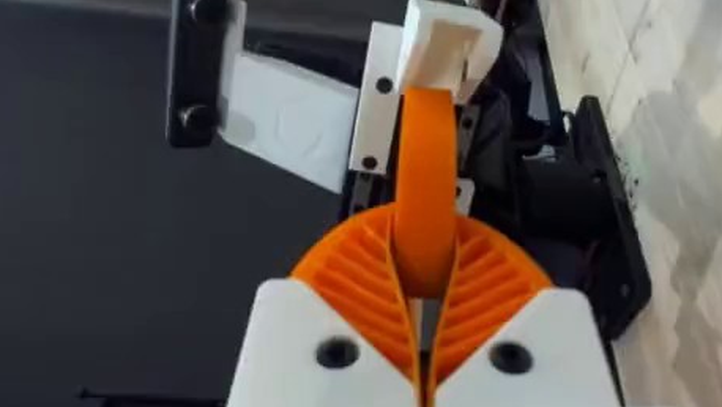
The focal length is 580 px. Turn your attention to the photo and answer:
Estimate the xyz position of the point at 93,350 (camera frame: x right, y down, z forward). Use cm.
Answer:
(-99.6, 55.3, 225.7)

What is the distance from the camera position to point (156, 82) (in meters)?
3.17

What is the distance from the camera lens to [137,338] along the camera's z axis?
228.3cm

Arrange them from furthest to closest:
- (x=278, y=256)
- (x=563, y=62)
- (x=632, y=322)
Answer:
(x=278, y=256) → (x=563, y=62) → (x=632, y=322)

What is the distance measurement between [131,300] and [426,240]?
244.4cm

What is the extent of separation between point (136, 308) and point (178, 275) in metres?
0.20

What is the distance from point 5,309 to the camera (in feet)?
7.77

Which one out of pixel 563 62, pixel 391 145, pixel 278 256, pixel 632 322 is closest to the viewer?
pixel 391 145

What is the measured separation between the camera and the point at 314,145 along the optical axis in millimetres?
322

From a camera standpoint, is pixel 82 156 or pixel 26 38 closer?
pixel 82 156

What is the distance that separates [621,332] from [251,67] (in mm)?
301

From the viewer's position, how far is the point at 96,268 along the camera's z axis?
8.125 ft

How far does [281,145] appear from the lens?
332 millimetres

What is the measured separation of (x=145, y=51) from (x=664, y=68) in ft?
11.01

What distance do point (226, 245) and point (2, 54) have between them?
1.83m

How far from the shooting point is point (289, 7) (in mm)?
3335

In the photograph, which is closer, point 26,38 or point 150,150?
point 150,150

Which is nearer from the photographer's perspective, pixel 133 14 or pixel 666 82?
pixel 666 82

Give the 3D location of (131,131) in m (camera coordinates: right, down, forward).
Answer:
(-1.131, -0.358, 2.951)

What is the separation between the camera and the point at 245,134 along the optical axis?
344 mm

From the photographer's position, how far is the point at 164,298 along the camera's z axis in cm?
238.3

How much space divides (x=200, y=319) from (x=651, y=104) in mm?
2178

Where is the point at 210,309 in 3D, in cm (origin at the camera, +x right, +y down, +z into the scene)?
(-59.3, 42.2, 235.1)
